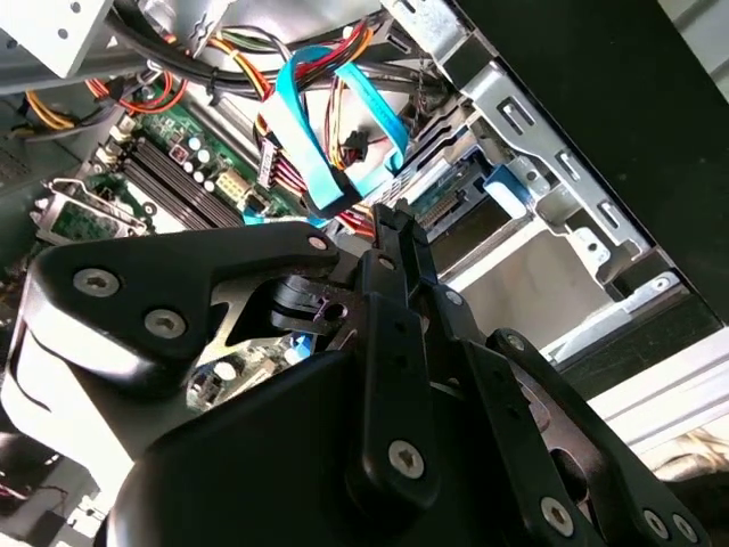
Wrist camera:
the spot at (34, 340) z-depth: 6.9 cm
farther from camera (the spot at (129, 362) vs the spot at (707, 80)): the spot at (707, 80)
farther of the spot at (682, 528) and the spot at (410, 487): the spot at (682, 528)
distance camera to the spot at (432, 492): 6.3 cm
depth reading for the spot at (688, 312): 15.1 cm
